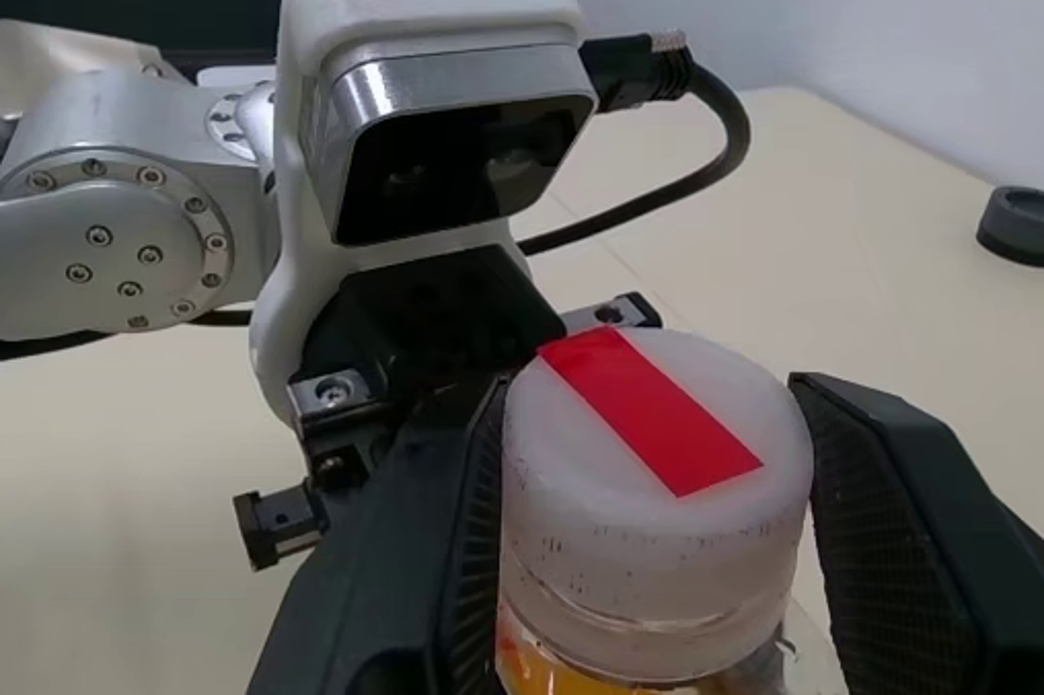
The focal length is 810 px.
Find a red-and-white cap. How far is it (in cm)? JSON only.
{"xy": [652, 469], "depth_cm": 8.9}
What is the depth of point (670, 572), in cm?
8.5
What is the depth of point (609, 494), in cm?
8.6
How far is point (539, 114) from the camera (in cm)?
12.8
